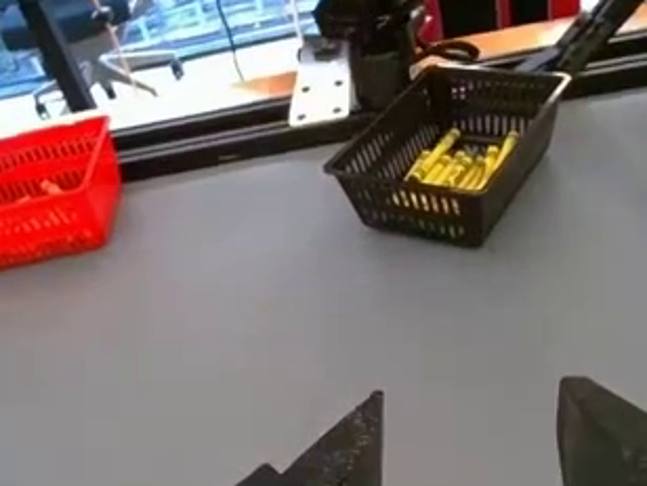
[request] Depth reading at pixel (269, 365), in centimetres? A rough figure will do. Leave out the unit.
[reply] 38
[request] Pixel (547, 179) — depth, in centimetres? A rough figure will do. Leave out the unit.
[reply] 46
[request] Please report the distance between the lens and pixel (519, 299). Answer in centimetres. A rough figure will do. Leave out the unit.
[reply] 38
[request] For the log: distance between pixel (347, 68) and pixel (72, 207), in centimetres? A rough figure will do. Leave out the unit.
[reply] 28
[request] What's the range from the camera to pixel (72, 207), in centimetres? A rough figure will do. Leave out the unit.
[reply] 50
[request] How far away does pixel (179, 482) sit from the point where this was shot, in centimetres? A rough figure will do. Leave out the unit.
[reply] 33
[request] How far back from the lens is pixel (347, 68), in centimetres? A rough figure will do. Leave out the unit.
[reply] 64
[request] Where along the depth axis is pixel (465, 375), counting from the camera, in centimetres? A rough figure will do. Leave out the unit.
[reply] 34
